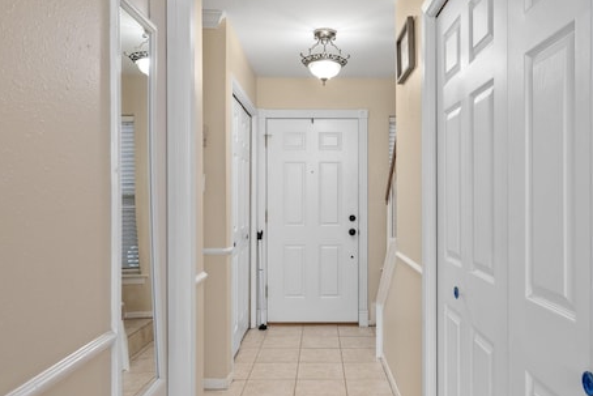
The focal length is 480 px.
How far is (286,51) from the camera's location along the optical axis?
397cm

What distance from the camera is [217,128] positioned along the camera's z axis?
333cm

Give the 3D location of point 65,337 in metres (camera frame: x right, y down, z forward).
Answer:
(-0.46, 0.28, 1.00)

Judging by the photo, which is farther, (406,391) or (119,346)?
(406,391)

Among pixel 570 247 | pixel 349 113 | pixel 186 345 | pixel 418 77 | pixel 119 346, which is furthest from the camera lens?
pixel 349 113

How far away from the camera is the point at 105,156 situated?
3.79 ft

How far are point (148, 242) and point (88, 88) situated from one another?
2.32ft

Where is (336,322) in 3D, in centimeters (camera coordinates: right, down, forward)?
(41, 126, 481)

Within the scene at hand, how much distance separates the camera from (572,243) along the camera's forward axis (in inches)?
37.5

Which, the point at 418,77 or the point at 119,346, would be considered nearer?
the point at 119,346

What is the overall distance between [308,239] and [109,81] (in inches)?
148

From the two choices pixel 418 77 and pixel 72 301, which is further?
pixel 418 77

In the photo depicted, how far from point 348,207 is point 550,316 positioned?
12.4 ft

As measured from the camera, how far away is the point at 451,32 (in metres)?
1.83

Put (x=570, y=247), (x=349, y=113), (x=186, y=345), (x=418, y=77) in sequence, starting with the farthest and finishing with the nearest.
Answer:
1. (x=349, y=113)
2. (x=418, y=77)
3. (x=186, y=345)
4. (x=570, y=247)

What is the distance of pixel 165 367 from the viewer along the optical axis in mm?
1831

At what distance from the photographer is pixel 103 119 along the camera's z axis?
1153 mm

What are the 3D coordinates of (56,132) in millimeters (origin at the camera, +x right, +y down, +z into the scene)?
(-465, -127, 963)

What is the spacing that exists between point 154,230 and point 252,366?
88.5 inches

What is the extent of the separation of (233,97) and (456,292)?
2.61 metres

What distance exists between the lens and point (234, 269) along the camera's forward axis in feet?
12.6

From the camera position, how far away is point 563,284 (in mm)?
984

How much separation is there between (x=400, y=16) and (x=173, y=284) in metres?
2.03
